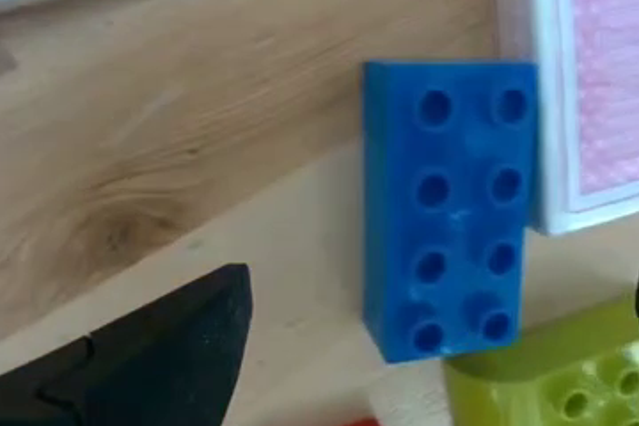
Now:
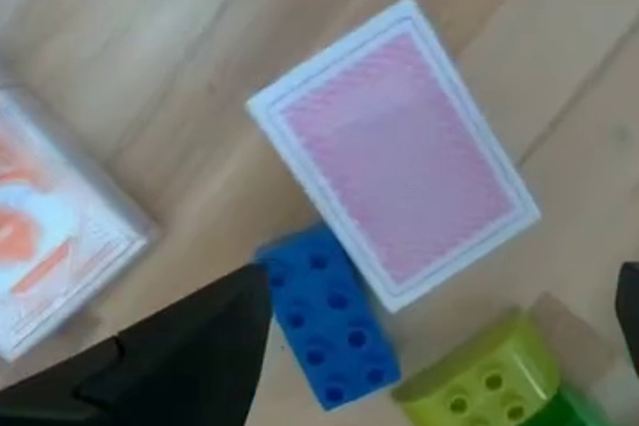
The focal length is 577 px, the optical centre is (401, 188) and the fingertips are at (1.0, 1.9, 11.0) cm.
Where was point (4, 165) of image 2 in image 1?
out of view
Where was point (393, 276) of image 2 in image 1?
[583, 180]
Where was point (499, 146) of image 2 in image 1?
out of view
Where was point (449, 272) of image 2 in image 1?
out of view
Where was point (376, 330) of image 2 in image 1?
[521, 256]
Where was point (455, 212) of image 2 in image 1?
out of view
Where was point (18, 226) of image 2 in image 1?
out of view
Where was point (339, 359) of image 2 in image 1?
[461, 283]
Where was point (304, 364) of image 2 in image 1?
[403, 275]
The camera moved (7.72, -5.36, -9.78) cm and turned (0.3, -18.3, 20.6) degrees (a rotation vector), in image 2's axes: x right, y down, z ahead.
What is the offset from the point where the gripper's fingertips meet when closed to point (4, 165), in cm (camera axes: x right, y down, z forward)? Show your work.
In image 1: out of view, so can't triangulate
Depth by eye: about 19.0 cm
Right of the camera = (x - centre x) * depth / focal length = (4 - 401) * 19.0 / 577 = -13.1 cm
Down from the camera = (y - centre y) * depth / focal length = (165 - 188) * 19.0 / 577 = -0.8 cm
From the fingertips = (right, down, depth) - fingertips = (-13.1, -0.8, 19.0) - (1.0, 1.9, 11.0) = (-14.1, -2.7, 8.0) cm
Is that point where the fingertips would close? no
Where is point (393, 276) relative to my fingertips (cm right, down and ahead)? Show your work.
In image 1: (583, 180)
Lens distortion: small
Corrected for the turn = (583, 180) rotated by (-0.3, 18.3, -20.6) degrees = (795, 71)
Shift in x = 795 - 393 = 402 px
Pixels from centre = 795 - 401 = 394 px
Depth = (focal length * move right - pixels from centre * move ahead) / shift = (577 * 7.72 - 394 * (-9.78)) / 402 = (4454.44 - (-3853.32)) / 402 = 8307.76 / 402 = 20.7 cm
Right of the camera = (x - centre x) * depth / focal length = (393 - 401) * 20.7 / 577 = -0.3 cm
Down from the camera = (y - centre y) * depth / focal length = (276 - 188) * 20.7 / 577 = 3.2 cm
From the fingertips = (right, down, depth) - fingertips = (-0.3, 3.2, 20.7) - (1.0, 1.9, 11.0) = (-1.3, 1.3, 9.7) cm
Is that point where the fingertips would close? no
